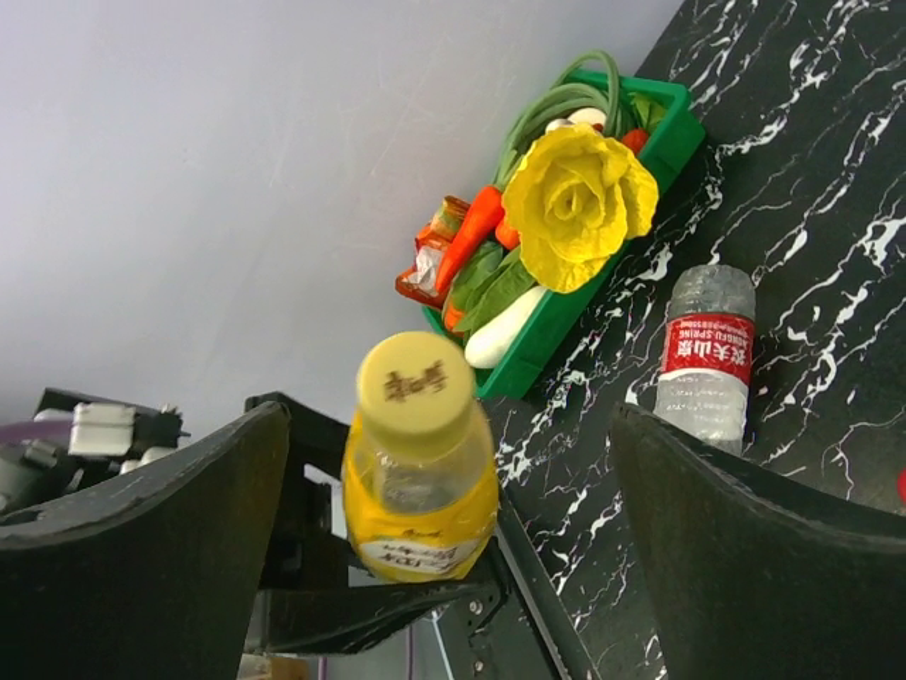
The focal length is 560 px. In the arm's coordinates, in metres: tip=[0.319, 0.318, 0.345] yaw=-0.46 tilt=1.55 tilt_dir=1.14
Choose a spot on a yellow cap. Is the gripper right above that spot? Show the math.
Yellow cap: at (416, 378)
Where the gripper would land: (451, 418)
Gap right in the picture ≈ 0.005 m, after correcting for the viewing angle (in raw pixels, the point is left of the landing spot)
Gap up in the picture ≈ 0.004 m
Picture right, in the arm's axes = (cos(yaw), sin(yaw)) = (cos(-0.46), sin(-0.46)) = (0.896, -0.444)
Picture up, in the arm's axes = (-sin(yaw), cos(yaw)) = (0.444, 0.896)
Move = gap right × picture right + gap up × picture up = 0.005 × (0.896, -0.444) + 0.004 × (0.444, 0.896) = (0.006, 0.001) m
Goal = tip + move = (0.319, 0.318) + (0.006, 0.001) = (0.325, 0.319) m
Length of the move = √(0.006² + 0.001²) = 0.006 m
Lined up (within 0.02 m)? 0.006 < 0.02, so yes
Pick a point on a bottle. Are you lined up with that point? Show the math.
Bottle: at (702, 386)
Where the gripper would land: (451, 418)
Gap right in the picture ≈ -0.051 m, after correcting for the viewing angle (in raw pixels, the point is right of the landing spot)
Gap up in the picture ≈ 0.150 m
Picture right, in the arm's axes = (cos(yaw), sin(yaw)) = (cos(-0.46), sin(-0.46)) = (0.896, -0.444)
Picture up, in the arm's axes = (-sin(yaw), cos(yaw)) = (0.444, 0.896)
Move = gap right × picture right + gap up × picture up = -0.051 × (0.896, -0.444) + 0.150 × (0.444, 0.896) = (0.021, 0.157) m
Goal = tip + move = (0.319, 0.318) + (0.021, 0.157) = (0.340, 0.475) m
Length of the move = √(0.021² + 0.157²) = 0.158 m
Lined up (within 0.02 m)? 0.158 ≥ 0.02, so no
